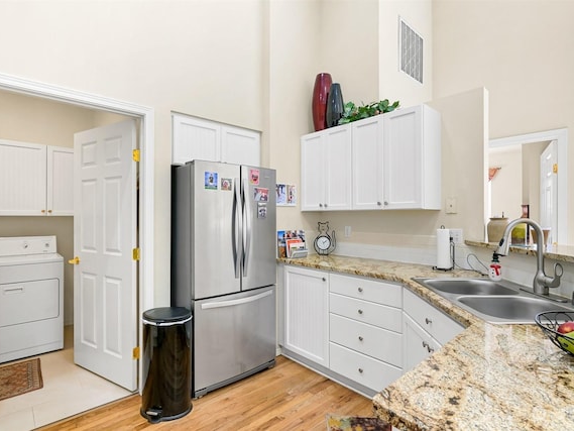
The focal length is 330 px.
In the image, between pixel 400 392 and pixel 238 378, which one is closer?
pixel 400 392

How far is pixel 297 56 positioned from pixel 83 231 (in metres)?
2.80

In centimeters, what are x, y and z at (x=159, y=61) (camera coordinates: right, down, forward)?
(-103, -125, 267)

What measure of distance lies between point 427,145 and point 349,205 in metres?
0.85

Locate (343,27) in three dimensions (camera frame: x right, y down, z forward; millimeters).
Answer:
(622, -2064, 3667)

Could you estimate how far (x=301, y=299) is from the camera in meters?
3.08

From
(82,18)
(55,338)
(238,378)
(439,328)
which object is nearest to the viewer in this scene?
(439,328)

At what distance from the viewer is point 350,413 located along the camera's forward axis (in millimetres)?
2339

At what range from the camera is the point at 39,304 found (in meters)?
3.30

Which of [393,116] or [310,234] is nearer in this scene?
[393,116]

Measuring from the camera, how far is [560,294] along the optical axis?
5.62 ft

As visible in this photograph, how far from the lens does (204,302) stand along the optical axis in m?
2.55

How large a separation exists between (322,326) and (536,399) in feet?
7.22

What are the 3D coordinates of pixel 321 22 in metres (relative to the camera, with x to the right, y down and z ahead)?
(0.41, -2.28, 3.94)

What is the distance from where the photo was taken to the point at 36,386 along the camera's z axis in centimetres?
266

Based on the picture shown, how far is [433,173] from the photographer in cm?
273

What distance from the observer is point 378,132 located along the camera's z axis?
2.89 metres

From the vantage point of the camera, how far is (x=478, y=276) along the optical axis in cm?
241

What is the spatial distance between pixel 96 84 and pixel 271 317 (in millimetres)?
2331

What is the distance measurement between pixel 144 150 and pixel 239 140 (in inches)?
37.8

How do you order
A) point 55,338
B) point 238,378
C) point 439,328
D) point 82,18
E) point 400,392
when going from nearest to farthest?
point 400,392 → point 439,328 → point 82,18 → point 238,378 → point 55,338

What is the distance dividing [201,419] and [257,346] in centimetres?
76
